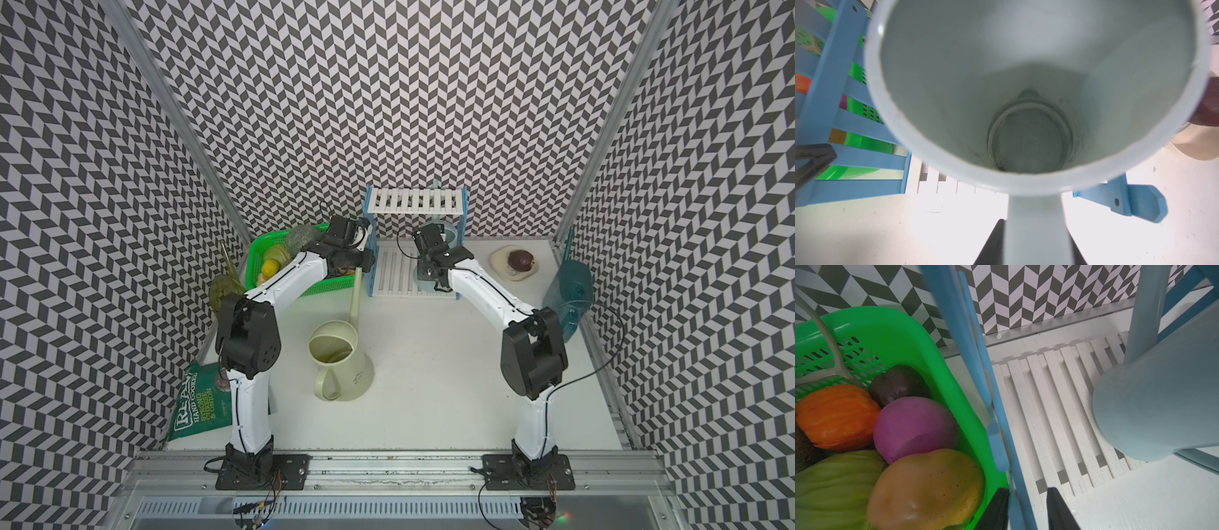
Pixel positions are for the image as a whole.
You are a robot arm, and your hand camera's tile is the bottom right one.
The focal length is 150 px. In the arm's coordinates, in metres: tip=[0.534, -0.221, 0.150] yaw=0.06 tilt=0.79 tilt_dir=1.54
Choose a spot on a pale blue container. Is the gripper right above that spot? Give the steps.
Pale blue container: at (1162, 402)
Going straight down, the gripper lands at: (1012, 484)
Error right in the picture ≈ 0.158 m
Error up in the picture ≈ 0.064 m
Picture right, in the arm's axes = (cos(yaw), sin(yaw)) = (cos(0.06), sin(0.06)) = (0.998, 0.060)
Picture up, in the arm's axes = (-sin(yaw), cos(yaw)) = (-0.060, 0.998)
Move = error right × picture right + error up × picture up = 0.158 × (0.998, 0.060) + 0.064 × (-0.060, 0.998) = (0.154, 0.073) m
New position = tip + move = (0.534, -0.221) + (0.154, 0.073) = (0.688, -0.148) m
Length of the move = √(0.154² + 0.073²) = 0.170 m
Lined up (within 0.02 m)? 0.170 ≥ 0.02, so no
